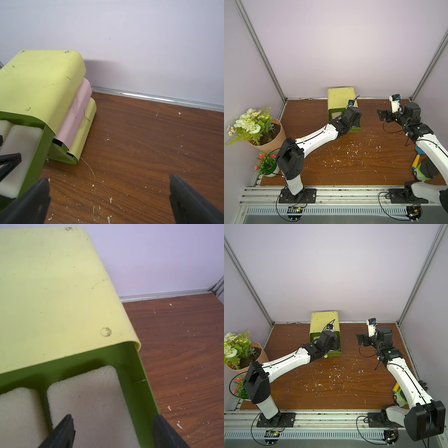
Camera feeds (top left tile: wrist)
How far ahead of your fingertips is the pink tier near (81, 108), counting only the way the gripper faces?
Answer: 267 mm
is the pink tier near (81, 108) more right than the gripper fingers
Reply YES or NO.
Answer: NO
